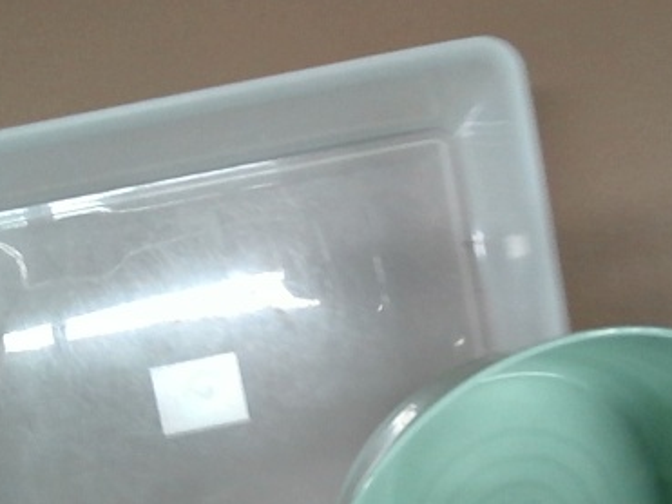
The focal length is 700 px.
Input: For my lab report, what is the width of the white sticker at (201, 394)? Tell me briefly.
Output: Around 4.5 centimetres, I'd say.
